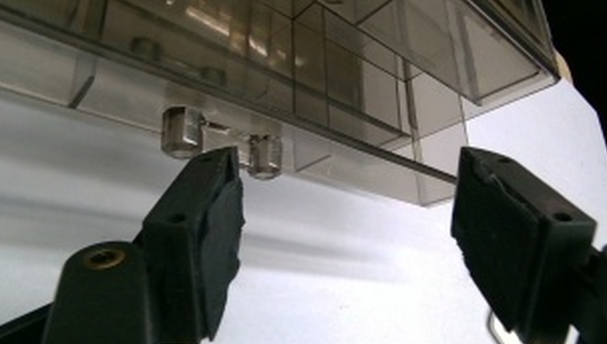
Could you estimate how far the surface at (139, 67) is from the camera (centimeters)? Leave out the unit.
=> 8.5
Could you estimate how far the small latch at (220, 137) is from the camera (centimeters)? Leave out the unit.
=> 10.4
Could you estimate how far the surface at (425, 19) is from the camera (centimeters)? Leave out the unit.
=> 13.9
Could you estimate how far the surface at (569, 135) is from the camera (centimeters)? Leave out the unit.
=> 49.5
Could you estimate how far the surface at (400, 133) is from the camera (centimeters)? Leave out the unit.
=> 20.3
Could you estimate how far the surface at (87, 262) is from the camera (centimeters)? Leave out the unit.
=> 6.8
